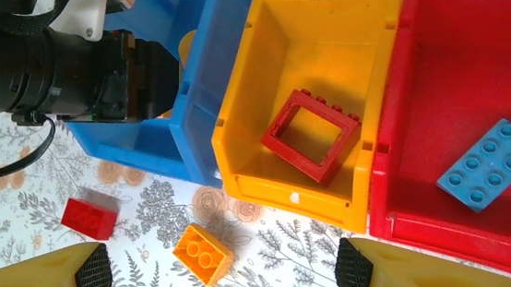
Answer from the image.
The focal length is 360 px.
If a level laser beam moves upward across the image from its bottom, which of the orange lego at x=205, y=253 or the blue flat lego at x=479, y=166 does it cross first?
The orange lego.
Suppose the image is cut in two down the middle and only the left piece is saved. Is the red brick at x=89, y=218 in the saved piece?
Yes.
Imagine arms parked at each side of the frame. Which arm, left or right, would need to stretch more to reach the red brick at x=89, y=218?
Right.
Which way should the wrist shift in the image, left or right, to go from hovering above the red frame lego at x=311, y=134 to hovering above the orange lego at x=205, y=253?
Left.
Does a push to the left in the image carry the blue flat lego at x=479, y=166 toward or away from the red frame lego at x=311, y=134?
Toward.
Suppose a radar at the camera lens pinged once. Would the echo off the blue flat lego at x=479, y=166 arrive after the echo off the red brick at x=89, y=218?
No.
